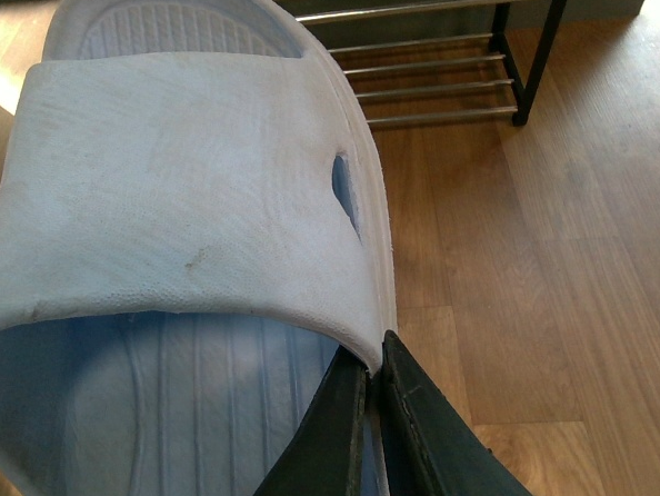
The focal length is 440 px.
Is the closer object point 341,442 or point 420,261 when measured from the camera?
point 341,442

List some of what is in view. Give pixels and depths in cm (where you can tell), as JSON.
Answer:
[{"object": "shoe rack", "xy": [447, 52]}, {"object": "pale blue slide sandal", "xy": [181, 197], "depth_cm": 8.1}]

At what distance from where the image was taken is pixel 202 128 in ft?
0.310

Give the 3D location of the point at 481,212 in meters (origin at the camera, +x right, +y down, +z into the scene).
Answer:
(0.200, -0.046, 0.579)

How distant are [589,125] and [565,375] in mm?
382

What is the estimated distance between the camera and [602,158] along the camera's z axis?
601 mm

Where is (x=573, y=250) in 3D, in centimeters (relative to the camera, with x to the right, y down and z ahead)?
(29.9, 0.3, 53.6)

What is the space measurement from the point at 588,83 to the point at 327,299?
30.57 inches

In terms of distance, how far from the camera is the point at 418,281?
537 mm

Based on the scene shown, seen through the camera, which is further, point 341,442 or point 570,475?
point 570,475

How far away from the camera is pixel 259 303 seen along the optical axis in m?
0.070

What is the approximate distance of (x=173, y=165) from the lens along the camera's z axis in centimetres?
8.7

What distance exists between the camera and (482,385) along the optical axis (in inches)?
18.31

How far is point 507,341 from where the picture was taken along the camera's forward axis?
19.17 inches

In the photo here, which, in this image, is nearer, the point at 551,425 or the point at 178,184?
the point at 178,184

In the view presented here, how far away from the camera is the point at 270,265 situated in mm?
75

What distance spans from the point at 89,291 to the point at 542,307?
1.707ft

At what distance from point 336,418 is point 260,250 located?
3.0 cm
